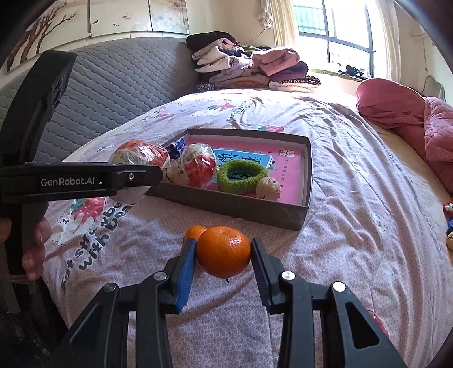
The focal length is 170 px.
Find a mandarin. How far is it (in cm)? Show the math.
Location: (223, 251)
Opposite edges: (223, 226), (223, 278)
Span in pixels = 278 − 226 = 52 px
Physical span ≈ 3.5 cm
Depth = focal length × physical span / span in pixels = 170 × 3.5 / 52 = 11.4 cm
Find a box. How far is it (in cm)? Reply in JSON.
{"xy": [254, 209], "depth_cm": 20.0}
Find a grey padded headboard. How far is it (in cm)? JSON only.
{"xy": [113, 84], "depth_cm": 64.0}
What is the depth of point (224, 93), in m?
0.846
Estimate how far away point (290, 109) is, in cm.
55.8
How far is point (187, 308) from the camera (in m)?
0.139
